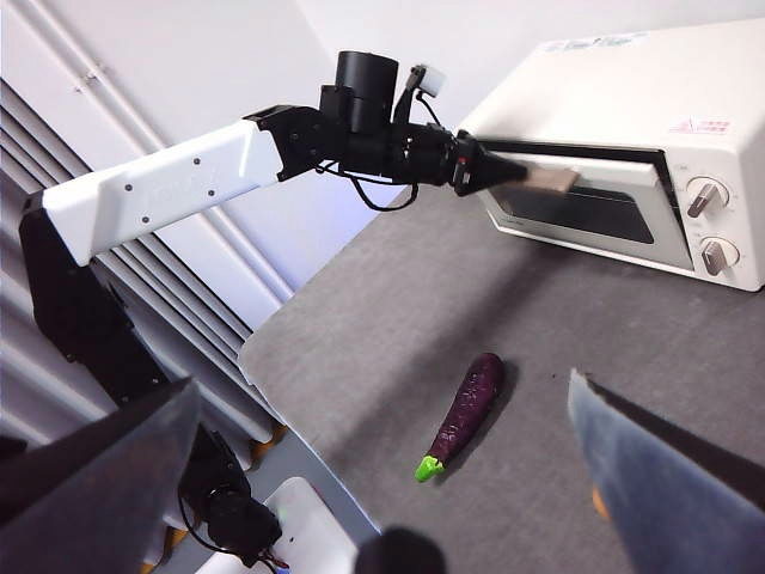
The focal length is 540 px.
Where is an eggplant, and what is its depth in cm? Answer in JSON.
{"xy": [479, 389], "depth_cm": 61.1}
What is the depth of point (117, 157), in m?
1.337
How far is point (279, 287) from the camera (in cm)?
167.6
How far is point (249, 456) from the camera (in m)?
1.859
